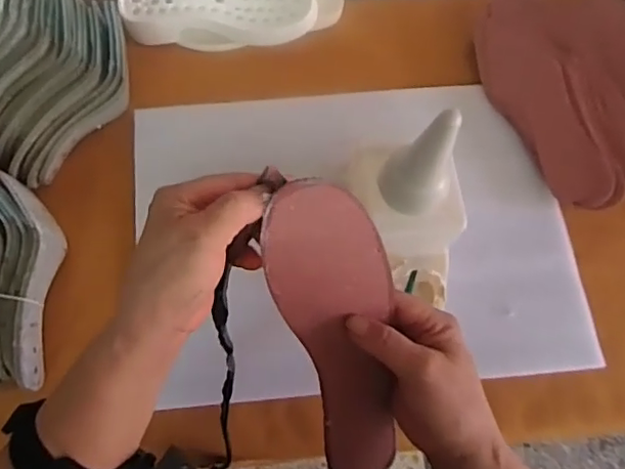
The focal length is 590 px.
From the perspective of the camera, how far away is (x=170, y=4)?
29.54 inches

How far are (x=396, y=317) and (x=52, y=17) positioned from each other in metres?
0.571

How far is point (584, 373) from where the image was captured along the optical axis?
0.657 meters

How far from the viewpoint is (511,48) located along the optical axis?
74.3 centimetres

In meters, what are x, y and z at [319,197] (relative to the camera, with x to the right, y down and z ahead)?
(0.004, -0.022, 0.341)

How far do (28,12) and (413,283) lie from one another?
561mm

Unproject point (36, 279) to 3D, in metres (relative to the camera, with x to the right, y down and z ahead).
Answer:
(-0.295, 0.048, 0.607)

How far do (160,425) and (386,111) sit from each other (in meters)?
0.436

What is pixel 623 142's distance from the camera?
70.7cm

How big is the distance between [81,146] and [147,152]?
3.44 inches

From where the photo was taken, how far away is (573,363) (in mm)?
664

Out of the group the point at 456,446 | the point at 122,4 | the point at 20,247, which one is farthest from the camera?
the point at 122,4

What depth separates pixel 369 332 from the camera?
36.7cm

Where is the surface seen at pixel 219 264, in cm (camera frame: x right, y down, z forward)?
(-5.2, 1.7, 32.4)

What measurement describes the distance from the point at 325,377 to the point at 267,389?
0.262 metres

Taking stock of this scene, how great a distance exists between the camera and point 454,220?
60.3cm

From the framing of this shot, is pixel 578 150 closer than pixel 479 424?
No

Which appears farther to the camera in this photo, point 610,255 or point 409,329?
point 610,255

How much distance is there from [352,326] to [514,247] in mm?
376

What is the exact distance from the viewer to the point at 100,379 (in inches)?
12.57

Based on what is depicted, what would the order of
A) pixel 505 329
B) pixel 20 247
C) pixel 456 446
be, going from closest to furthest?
pixel 456 446 → pixel 20 247 → pixel 505 329

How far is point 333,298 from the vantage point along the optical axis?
37.3cm

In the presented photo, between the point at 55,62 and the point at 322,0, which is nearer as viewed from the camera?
the point at 55,62
